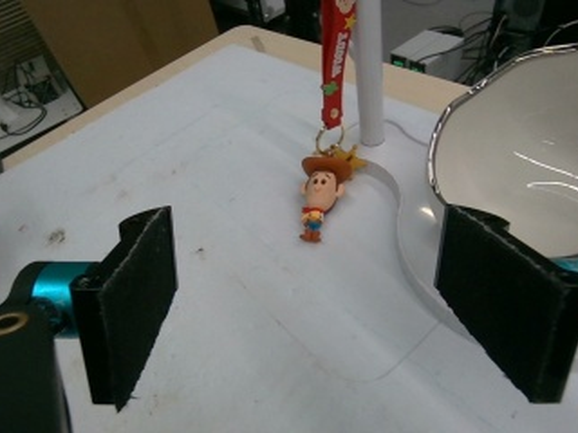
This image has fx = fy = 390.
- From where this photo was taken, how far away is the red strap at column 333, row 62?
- 28 cm
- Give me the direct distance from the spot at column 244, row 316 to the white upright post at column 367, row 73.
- 20 cm
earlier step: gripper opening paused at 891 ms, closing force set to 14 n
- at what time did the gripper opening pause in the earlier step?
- 891 ms
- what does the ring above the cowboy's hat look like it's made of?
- gold-coloured metal
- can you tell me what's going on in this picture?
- a gripper with two black jaws is open over a white table, with a cowboy keychain on a red strap and a shiny-rimmed white bowl-like object off to the right.
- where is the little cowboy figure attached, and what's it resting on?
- it hangs from the end of a red strap and rests on the white tabletop.
